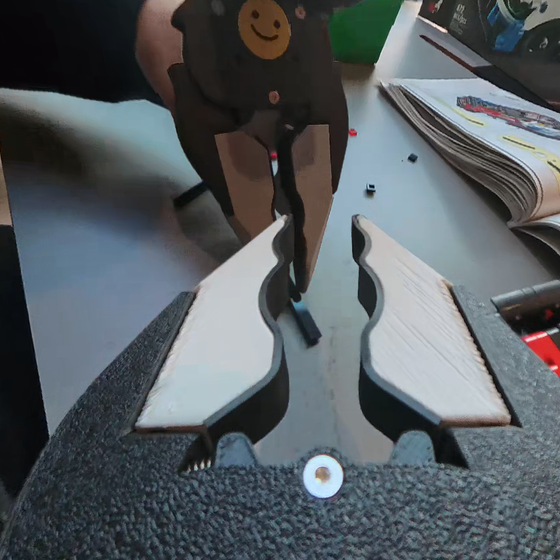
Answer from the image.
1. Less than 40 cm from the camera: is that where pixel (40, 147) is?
yes
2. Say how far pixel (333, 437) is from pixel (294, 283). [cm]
approx. 8.9 cm
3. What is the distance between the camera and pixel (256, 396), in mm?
approx. 70 mm
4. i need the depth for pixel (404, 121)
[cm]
approx. 36.8 cm
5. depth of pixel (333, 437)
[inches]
approx. 7.1 in
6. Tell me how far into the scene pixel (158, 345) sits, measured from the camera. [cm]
approx. 8.3 cm
